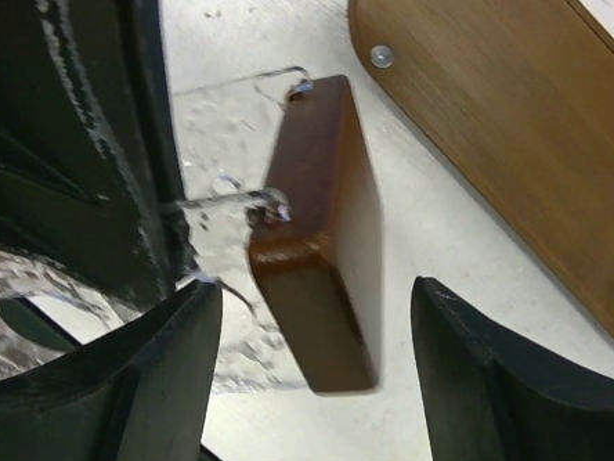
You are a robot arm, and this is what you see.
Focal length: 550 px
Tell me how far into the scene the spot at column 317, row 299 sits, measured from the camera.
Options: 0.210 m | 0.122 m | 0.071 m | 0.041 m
0.122 m
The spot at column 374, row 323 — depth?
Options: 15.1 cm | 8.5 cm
15.1 cm
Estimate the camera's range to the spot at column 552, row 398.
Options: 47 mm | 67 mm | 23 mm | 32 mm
67 mm
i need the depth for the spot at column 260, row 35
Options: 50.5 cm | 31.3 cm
31.3 cm
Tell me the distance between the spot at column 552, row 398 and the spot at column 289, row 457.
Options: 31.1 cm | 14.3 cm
31.1 cm
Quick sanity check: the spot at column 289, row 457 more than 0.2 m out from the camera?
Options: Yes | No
Yes
